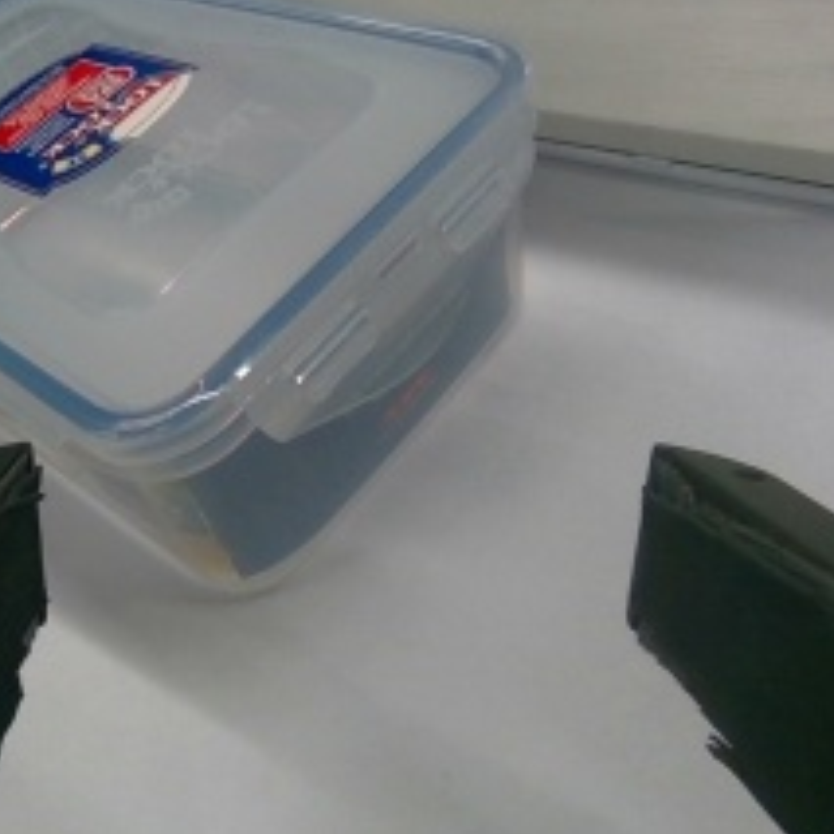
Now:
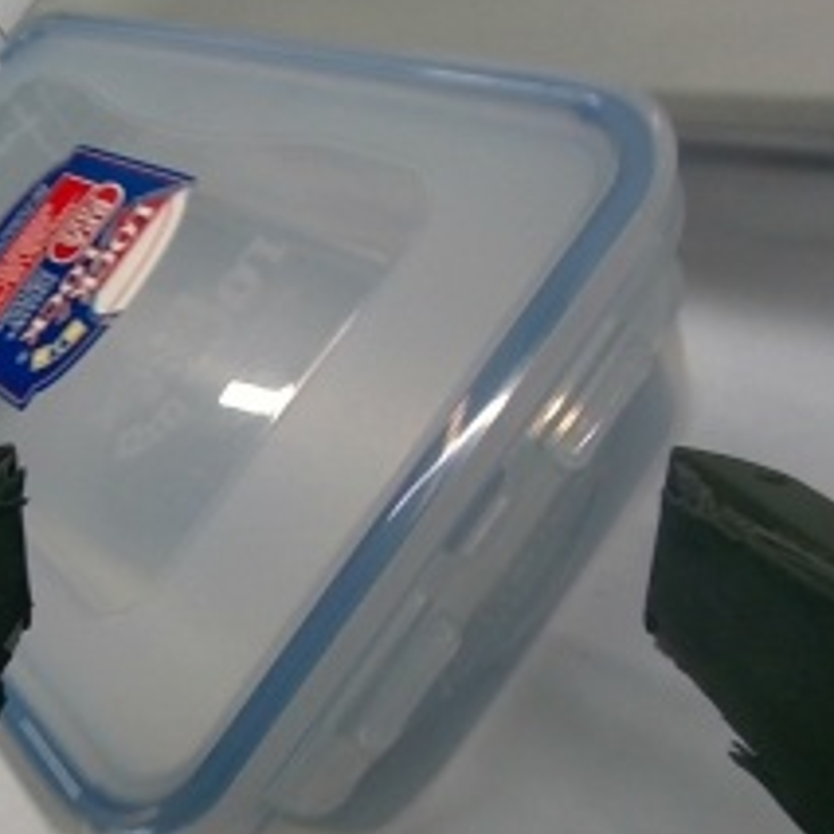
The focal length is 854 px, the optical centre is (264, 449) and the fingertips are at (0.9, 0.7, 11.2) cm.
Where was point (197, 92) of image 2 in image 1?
[198, 18]
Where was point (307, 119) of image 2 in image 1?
[287, 40]
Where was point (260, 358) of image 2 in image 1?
[246, 167]
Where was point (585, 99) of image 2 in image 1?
[479, 44]
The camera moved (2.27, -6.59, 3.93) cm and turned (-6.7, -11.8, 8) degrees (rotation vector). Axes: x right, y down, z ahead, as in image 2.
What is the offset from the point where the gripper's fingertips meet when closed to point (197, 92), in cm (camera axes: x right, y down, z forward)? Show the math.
Same point in image 1: (198, 18)
Lens distortion: small
Without the rotation = (198, 18) rotated by (6.7, 11.8, -8) degrees = (305, -113)
Parallax in y = -113 − 92 = -205 px
Pixels from centre = -113 − 449 = -562 px
Depth = (focal length × move down − pixels from centre × move ahead) / parallax = (854 × (-6.59) − (-562) × 3.93) / (-205) = (-5627.86 − (-2208.66)) / (-205) = -3419.2 / (-205) = 16.7 cm
Right of the camera = (x − centre x) × depth / focal length = (197 − 264) × 16.7 / 854 = -1.3 cm
Down from the camera = (y − centre y) × depth / focal length = (92 − 449) × 16.7 / 854 = -7.0 cm
Offset = (right, down, depth) − fingertips = (-1.3, -7.0, 16.7) − (0.9, 0.7, 11.2) = (-2.2, -7.7, 5.5) cm
If I closed now, would that point be between the fingertips? no
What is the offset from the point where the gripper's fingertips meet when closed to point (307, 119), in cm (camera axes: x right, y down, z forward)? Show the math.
Same point in image 1: (287, 40)
Lens distortion: small
Without the rotation = (287, 40) rotated by (6.7, 11.8, -8) degrees = (403, -113)
Parallax in y = -113 − 119 = -232 px
Pixels from centre = -113 − 449 = -562 px
Depth = (focal length × move down − pixels from centre × move ahead) / parallax = (854 × (-6.59) − (-562) × 3.93) / (-232) = (-5627.86 − (-2208.66)) / (-232) = -3419.2 / (-232) = 14.7 cm
Right of the camera = (x − centre x) × depth / focal length = (307 − 264) × 14.7 / 854 = 0.7 cm
Down from the camera = (y − centre y) × depth / focal length = (119 − 449) × 14.7 / 854 = -5.7 cm
Offset = (right, down, depth) − fingertips = (0.7, -5.7, 14.7) − (0.9, 0.7, 11.2) = (-0.2, -6.4, 3.5) cm
If I closed now, would that point be between the fingertips? no
